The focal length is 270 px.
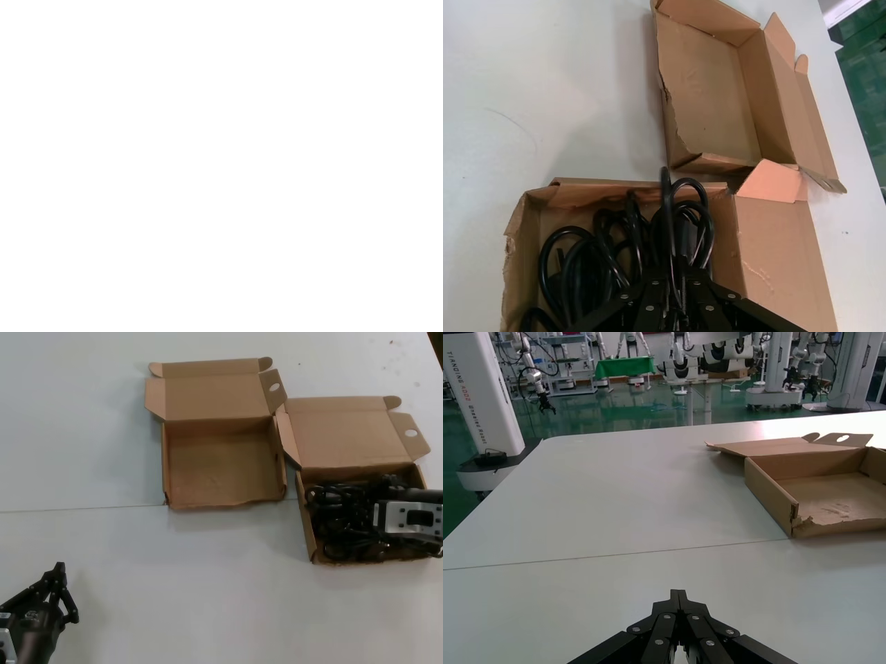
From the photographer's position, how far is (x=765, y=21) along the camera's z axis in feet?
1.83

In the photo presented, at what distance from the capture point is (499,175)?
223mm

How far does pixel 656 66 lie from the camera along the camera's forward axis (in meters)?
0.35

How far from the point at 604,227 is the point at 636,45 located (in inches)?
9.39

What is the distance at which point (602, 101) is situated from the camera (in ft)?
0.97

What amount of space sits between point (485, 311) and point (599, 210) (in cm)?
10.7

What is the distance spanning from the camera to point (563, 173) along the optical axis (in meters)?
0.25

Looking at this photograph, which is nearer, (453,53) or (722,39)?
(453,53)

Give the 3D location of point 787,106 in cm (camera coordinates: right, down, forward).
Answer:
(18.6, -9.3, 41.3)

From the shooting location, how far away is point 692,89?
37.1 centimetres

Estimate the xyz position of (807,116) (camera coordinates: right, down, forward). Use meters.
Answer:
(0.273, -0.098, 0.519)

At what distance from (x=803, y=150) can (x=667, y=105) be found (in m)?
0.24

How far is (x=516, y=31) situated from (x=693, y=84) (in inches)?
8.57

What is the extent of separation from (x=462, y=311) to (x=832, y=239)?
49.4cm

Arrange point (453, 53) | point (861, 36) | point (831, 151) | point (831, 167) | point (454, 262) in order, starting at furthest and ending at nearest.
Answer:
point (861, 36) > point (831, 151) > point (831, 167) > point (453, 53) > point (454, 262)

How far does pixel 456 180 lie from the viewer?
20.7 cm

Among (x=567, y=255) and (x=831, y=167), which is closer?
(x=567, y=255)

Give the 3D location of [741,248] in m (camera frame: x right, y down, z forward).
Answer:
(0.076, 0.082, 0.271)

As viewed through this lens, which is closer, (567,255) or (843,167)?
(567,255)

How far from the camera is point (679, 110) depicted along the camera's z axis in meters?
0.34

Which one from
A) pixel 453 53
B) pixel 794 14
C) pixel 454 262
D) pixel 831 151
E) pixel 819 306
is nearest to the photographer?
pixel 454 262

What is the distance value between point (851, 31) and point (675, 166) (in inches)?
154.97

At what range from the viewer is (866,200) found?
1.807 ft
